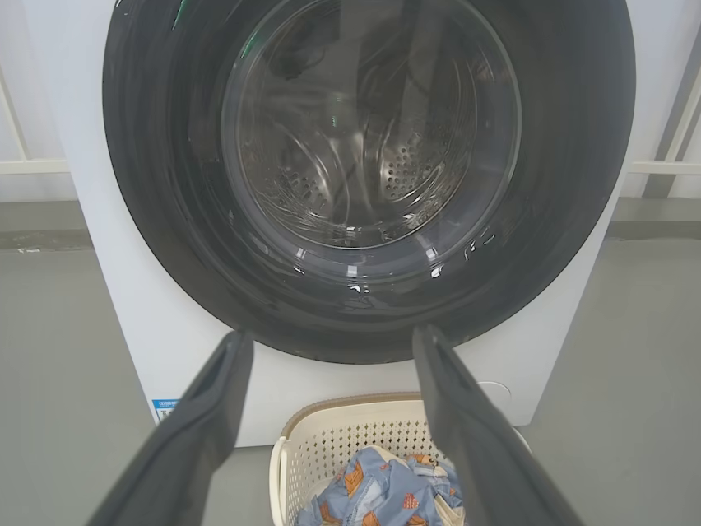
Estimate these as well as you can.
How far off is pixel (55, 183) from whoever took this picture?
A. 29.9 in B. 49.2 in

B

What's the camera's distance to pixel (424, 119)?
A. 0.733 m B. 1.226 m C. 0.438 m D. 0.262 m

C

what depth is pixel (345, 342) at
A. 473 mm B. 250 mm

A

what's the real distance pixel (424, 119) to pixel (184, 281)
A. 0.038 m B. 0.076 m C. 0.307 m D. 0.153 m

C

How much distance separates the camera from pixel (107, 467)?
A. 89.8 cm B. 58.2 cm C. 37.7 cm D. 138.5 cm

B

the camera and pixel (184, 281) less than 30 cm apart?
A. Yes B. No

B

